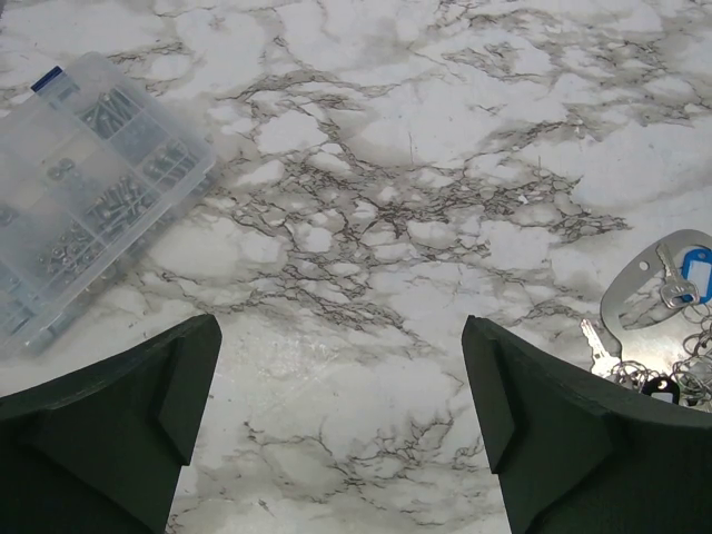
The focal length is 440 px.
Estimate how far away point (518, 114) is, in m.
0.381
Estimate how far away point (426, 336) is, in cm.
32.9
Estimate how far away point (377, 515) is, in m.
0.297
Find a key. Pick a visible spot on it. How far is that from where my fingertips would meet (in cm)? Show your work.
Where the fingertips would meet: pixel (339, 327), depth ≈ 14.9 cm
Key: pixel (675, 288), depth ≈ 34.4 cm
Forward = object depth - fingertip depth = 34.4 - 14.9 = 19.5 cm
Right of the fingertips ≈ 25.9 cm
Down from the fingertips ≈ -0.6 cm
Total distance = √(forward² + right² + down²) = √(19.5² + 25.9² + (-0.6)²) = 32.4 cm
